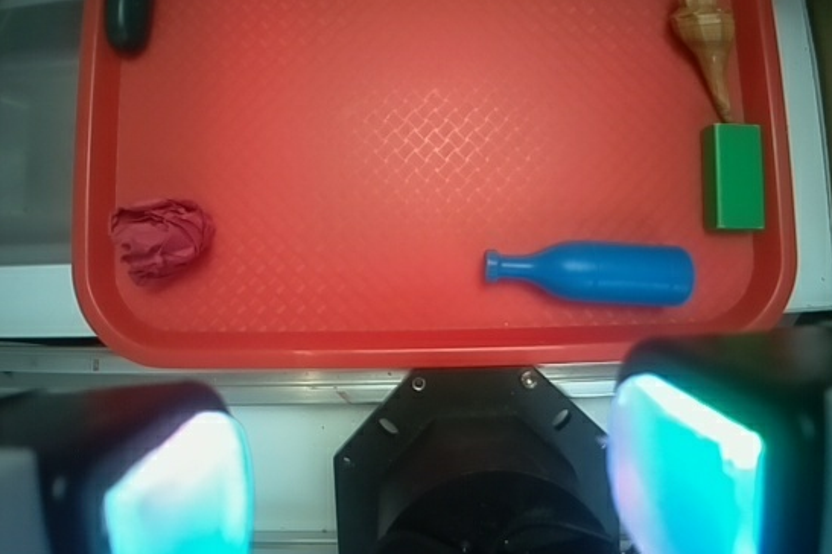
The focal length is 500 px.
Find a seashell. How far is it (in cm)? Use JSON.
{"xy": [704, 34], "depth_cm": 29.1}
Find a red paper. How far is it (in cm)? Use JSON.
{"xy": [160, 239], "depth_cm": 24.7}
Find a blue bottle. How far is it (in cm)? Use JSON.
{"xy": [590, 273], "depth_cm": 27.4}
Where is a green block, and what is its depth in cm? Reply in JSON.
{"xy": [732, 177], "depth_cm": 28.8}
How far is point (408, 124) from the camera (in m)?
0.296
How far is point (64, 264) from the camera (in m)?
0.291
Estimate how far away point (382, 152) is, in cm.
29.5
